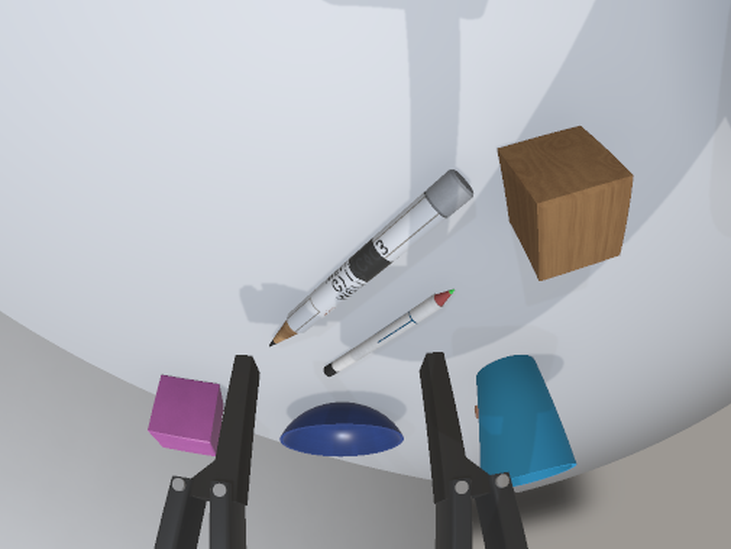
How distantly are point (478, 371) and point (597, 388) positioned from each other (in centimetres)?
18.4

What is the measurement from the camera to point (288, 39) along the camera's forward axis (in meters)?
0.08

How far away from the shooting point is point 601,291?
0.18m

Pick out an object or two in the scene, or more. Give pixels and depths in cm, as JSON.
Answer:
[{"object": "bowl", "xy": [342, 436], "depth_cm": 30.1}, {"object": "cup", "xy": [520, 422], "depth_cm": 18.7}, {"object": "marker", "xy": [379, 252], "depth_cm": 13.1}, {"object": "pen", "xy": [390, 332], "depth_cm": 18.1}, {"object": "block", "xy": [565, 200], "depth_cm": 8.7}]

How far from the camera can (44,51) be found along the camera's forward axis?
0.206ft

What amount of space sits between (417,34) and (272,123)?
0.05 m

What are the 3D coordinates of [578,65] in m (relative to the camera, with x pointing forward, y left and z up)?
(0.088, -0.073, 0.070)

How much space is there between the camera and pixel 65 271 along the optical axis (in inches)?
5.43

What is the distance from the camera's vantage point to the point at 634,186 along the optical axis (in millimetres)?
122

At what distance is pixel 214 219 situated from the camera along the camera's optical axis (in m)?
0.13

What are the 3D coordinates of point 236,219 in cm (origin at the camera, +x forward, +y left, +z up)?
(12.9, 5.0, 2.2)

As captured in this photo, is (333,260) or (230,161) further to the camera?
(333,260)

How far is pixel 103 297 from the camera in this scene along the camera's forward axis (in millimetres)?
156

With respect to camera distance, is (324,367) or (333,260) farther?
(324,367)

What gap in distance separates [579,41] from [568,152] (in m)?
0.04

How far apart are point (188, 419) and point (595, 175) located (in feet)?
0.87

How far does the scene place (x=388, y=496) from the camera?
3.017 ft

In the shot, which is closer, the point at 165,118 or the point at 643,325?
the point at 165,118
